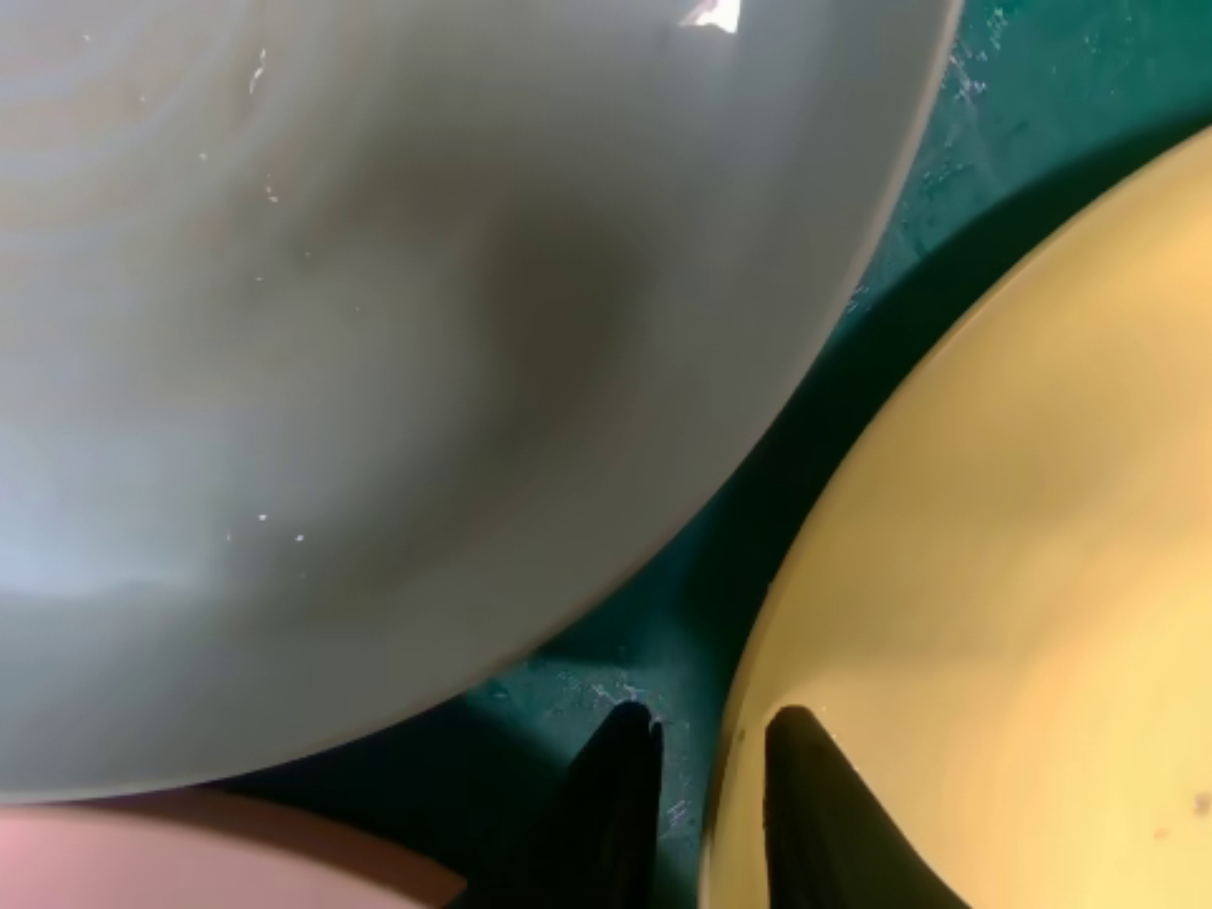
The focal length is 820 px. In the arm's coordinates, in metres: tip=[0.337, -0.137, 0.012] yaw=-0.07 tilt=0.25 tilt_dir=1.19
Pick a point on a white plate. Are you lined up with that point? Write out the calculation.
White plate: at (281, 405)
Spot straight below the gripper: (697, 686)
Offset right in the picture ~ -0.049 m
Offset up in the picture ~ 0.039 m
Picture right, in the arm's axes = (cos(yaw), sin(yaw)) = (cos(-0.07), sin(-0.07)) = (0.998, -0.070)
Picture up, in the arm's axes = (-sin(yaw), cos(yaw)) = (0.070, 0.998)
Move = offset right * picture right + offset up * picture up = -0.049 * (0.998, -0.070) + 0.039 * (0.070, 0.998) = (-0.046, 0.042) m
New position = tip + move = (0.337, -0.137) + (-0.046, 0.042) = (0.291, -0.095) m
Distance to move = sqrt((-0.046)**2 + 0.042**2) = 0.062 m
Lined up (within 0.02 m)? 0.062 >= 0.02, so no
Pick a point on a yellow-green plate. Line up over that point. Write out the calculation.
Yellow-green plate: at (1165, 506)
Spot straight below the gripper: (697, 686)
Offset right in the picture ~ 0.060 m
Offset up in the picture ~ 0.025 m
Picture right, in the arm's axes = (cos(yaw), sin(yaw)) = (cos(-0.07), sin(-0.07)) = (0.998, -0.070)
Picture up, in the arm's axes = (-sin(yaw), cos(yaw)) = (0.070, 0.998)
Move = offset right * picture right + offset up * picture up = 0.060 * (0.998, -0.070) + 0.025 * (0.070, 0.998) = (0.062, 0.021) m
New position = tip + move = (0.337, -0.137) + (0.062, 0.021) = (0.399, -0.116) m
Distance to move = sqrt(0.062**2 + 0.021**2) = 0.065 m
Lined up before the move (within 0.02 m)? 0.065 >= 0.02, so no
